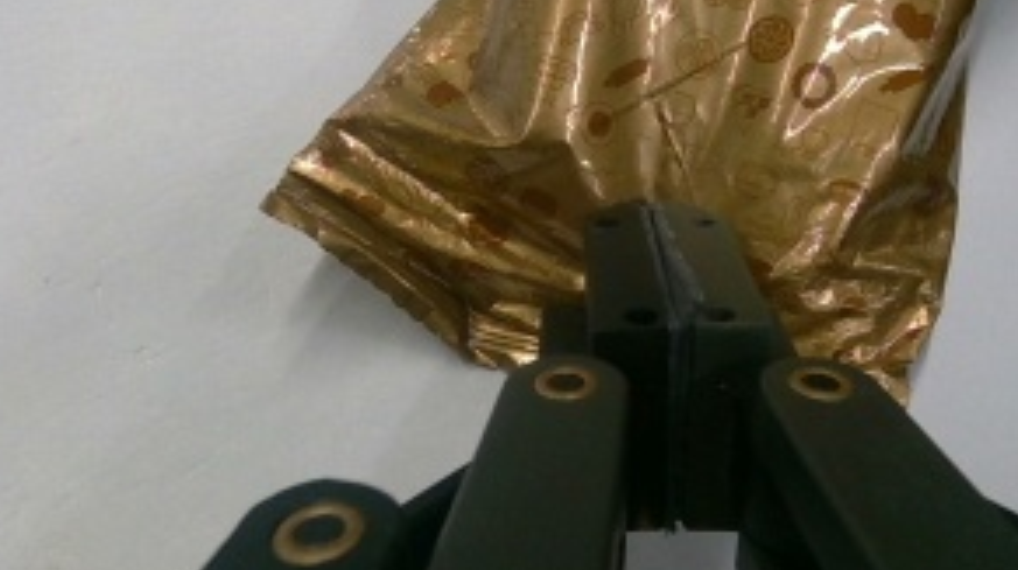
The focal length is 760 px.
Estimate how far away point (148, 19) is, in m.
0.136
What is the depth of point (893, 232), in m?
0.099
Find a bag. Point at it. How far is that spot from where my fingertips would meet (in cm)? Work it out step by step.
Where the fingertips would meet: at (666, 300), depth: about 11.2 cm
Bag: at (697, 61), depth: about 9.7 cm
Forward = object depth - fingertip depth = 9.7 - 11.2 = -1.5 cm
Right of the fingertips: about 0.3 cm
Down from the fingertips: about -3.1 cm
Total distance = sqrt(forward^2 + right^2 + down^2) = sqrt((-1.5)^2 + 0.3^2 + (-3.1)^2) = 3.5 cm
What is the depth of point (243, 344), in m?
0.109
